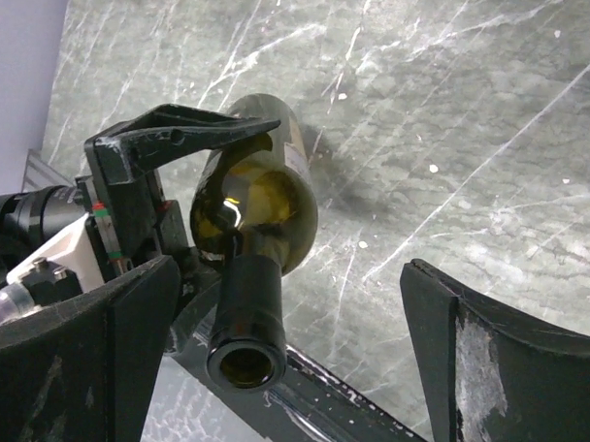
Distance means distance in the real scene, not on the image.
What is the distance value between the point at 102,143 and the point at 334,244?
0.262 m

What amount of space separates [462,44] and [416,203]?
5.31 inches

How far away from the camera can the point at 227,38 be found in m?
0.471

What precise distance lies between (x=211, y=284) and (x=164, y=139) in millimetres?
94

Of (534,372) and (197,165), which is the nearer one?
(534,372)

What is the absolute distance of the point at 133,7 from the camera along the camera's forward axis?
21.92 inches

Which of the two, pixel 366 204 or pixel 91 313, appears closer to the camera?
pixel 91 313

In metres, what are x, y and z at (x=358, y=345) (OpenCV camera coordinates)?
(0.061, 0.119, 0.403)

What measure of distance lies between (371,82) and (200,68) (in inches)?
8.73

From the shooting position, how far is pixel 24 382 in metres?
0.071

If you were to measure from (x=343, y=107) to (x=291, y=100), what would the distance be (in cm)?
6.0

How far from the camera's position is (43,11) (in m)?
0.640

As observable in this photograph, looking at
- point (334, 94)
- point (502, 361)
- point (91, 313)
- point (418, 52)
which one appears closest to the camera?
point (502, 361)

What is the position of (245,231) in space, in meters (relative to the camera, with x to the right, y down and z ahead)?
(-0.026, 0.005, 0.224)

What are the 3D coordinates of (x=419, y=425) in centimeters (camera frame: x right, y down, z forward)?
(11.1, 18.2, 37.4)

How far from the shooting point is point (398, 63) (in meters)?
0.366

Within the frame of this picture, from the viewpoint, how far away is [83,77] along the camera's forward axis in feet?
2.059

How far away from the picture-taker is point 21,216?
232mm

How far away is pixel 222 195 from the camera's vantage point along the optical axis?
232 mm

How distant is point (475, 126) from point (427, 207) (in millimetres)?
77

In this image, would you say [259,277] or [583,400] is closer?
[583,400]

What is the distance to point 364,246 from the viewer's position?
0.394m

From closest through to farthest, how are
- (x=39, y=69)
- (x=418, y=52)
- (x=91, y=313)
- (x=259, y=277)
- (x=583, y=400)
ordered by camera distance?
(x=583, y=400)
(x=91, y=313)
(x=259, y=277)
(x=418, y=52)
(x=39, y=69)
